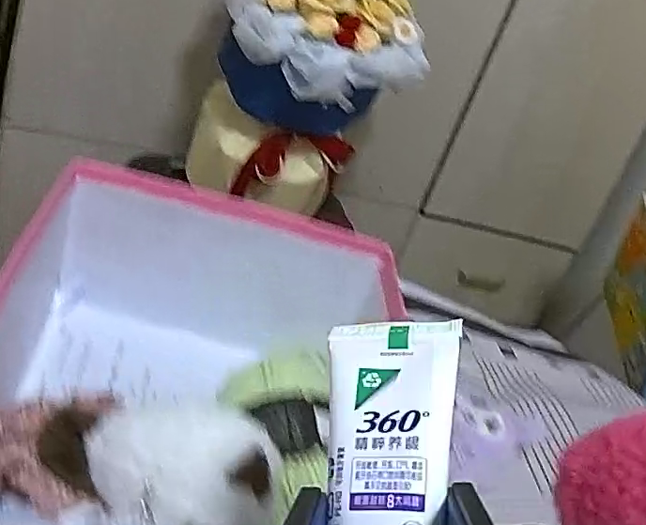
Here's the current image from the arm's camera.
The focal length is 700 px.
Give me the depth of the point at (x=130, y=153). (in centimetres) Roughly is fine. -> 105
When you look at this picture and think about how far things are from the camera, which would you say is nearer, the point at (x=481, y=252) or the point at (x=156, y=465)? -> point at (x=156, y=465)
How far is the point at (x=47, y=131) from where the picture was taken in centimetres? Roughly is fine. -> 101
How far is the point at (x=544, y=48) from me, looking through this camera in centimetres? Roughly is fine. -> 106
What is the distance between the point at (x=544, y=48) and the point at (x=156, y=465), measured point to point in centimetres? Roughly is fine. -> 99
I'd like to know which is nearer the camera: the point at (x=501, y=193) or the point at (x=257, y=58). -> point at (x=257, y=58)
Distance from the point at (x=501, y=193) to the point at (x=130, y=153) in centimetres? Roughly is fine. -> 63
